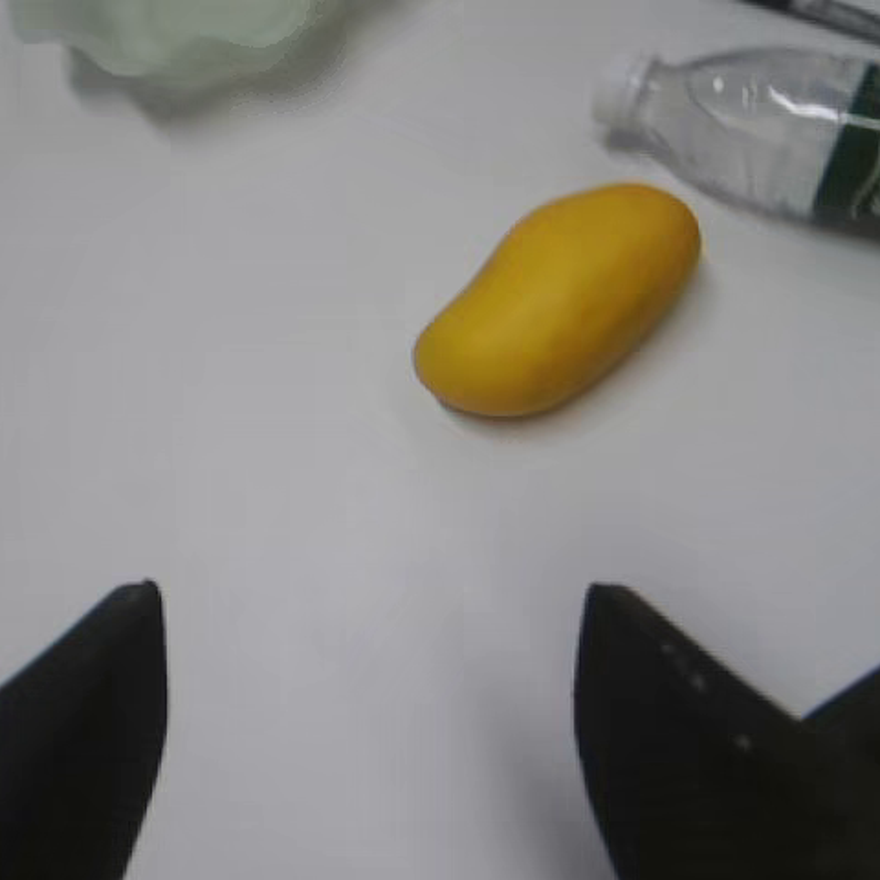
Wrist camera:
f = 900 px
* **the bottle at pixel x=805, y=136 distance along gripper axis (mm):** 251
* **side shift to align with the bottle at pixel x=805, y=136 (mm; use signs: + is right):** +166
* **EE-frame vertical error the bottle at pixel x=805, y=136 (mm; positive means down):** -46
